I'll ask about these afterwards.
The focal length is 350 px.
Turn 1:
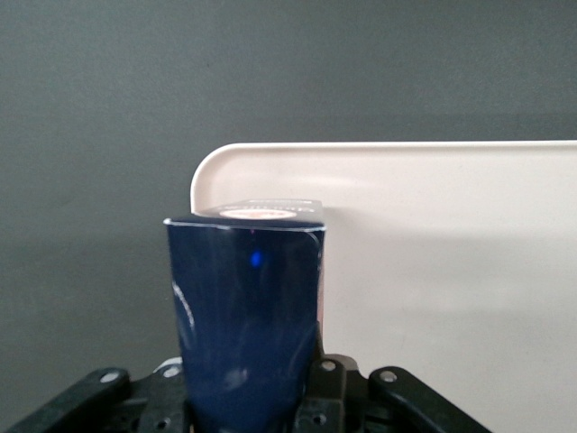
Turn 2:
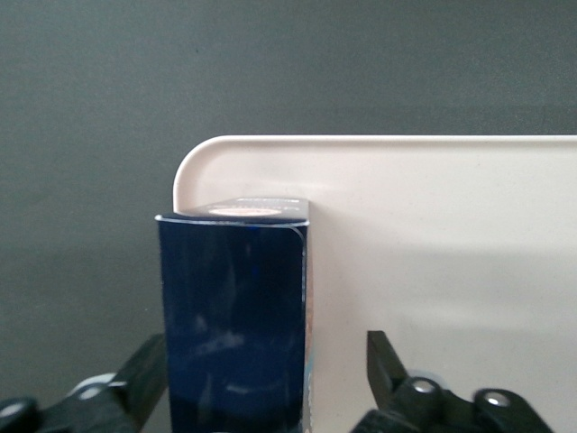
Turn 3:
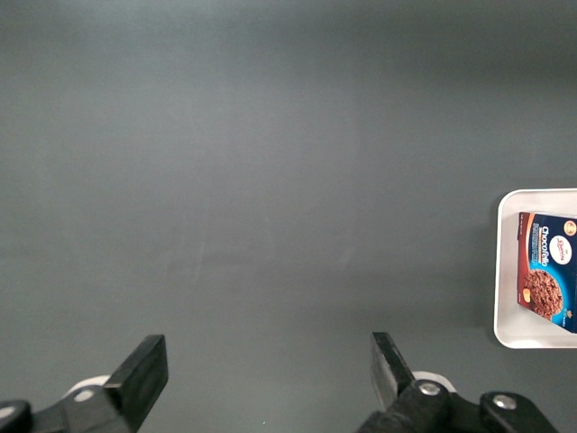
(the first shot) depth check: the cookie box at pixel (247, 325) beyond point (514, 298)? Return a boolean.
false
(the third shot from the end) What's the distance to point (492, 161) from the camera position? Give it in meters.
0.233 m
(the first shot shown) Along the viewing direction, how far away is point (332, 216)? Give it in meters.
0.242 m
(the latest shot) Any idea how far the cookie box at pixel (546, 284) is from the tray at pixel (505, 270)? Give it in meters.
0.068 m
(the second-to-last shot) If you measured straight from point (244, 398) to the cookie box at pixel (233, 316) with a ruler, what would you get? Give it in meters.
0.025 m
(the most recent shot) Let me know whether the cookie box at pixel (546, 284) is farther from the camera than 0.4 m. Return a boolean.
true
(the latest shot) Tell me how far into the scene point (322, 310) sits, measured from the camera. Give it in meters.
0.591 m
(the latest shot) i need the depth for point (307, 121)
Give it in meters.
0.560 m
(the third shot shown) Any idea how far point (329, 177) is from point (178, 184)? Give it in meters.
0.248 m
